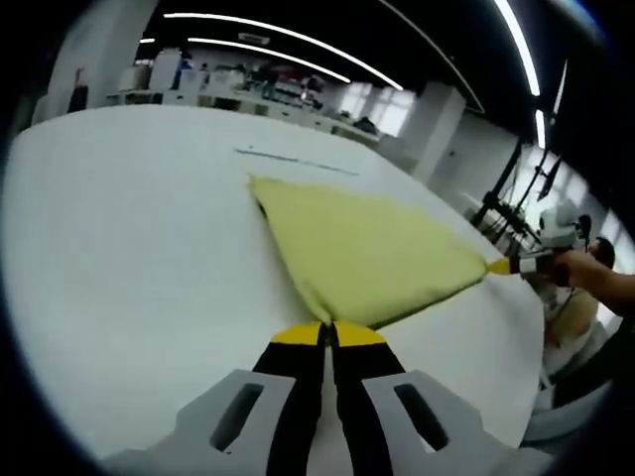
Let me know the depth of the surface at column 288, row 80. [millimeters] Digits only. 4641
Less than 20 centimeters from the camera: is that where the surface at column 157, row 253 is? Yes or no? Yes.
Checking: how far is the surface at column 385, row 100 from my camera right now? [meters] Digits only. 4.743
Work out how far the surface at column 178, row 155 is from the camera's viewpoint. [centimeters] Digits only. 24.9
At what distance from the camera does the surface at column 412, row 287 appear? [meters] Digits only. 0.176
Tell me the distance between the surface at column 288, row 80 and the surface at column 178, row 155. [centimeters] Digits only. 605.5
